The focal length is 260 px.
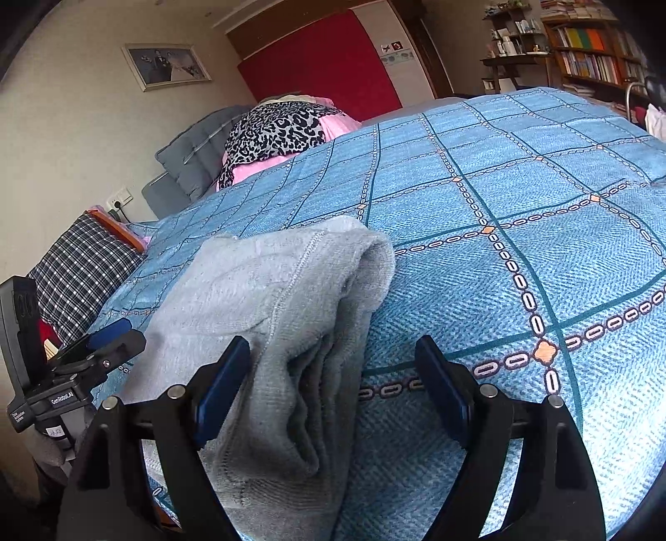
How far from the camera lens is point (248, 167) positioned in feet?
3.63

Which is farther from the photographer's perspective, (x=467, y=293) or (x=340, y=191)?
(x=340, y=191)

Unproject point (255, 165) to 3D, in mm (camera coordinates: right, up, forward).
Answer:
(-349, 506, 1099)

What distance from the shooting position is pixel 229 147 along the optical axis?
1477mm

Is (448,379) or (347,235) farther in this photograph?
(347,235)

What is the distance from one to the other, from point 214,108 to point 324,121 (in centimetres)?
194.8

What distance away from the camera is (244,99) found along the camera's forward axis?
2748mm

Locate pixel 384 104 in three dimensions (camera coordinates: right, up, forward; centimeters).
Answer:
(72.9, 225.3, 284.6)

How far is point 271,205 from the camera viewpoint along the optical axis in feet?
1.76

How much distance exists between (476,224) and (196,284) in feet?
0.81

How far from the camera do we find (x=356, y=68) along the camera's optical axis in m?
2.58

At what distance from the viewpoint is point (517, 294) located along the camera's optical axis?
4.63 inches

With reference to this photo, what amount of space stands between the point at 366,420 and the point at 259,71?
410.2 cm

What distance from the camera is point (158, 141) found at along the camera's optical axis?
1390 mm

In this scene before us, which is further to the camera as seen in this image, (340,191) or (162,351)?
(340,191)

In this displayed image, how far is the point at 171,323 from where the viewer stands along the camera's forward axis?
18.0cm

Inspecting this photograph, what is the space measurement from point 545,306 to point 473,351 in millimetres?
50

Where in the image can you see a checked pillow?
[83, 271]

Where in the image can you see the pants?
(283, 300)
